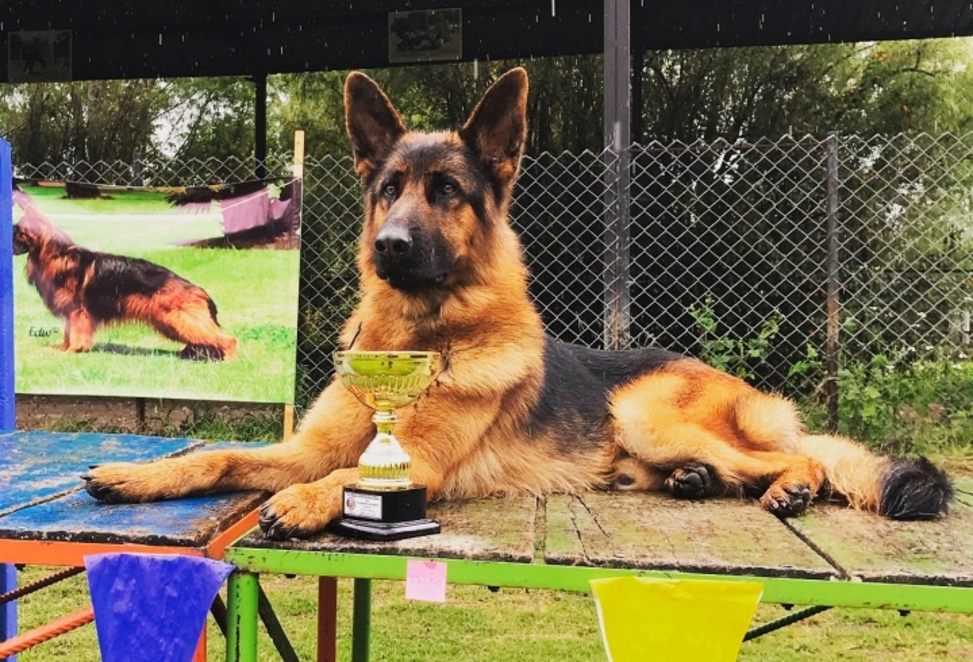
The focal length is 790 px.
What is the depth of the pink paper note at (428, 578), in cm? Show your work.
Opposite edges: (426, 560), (426, 602)
True size ≈ 8.3 cm
Size in the image = 602 - 560 = 42 px
Depth = focal length · true size / size in the image = 790 · 8.3 / 42 = 156.1 cm
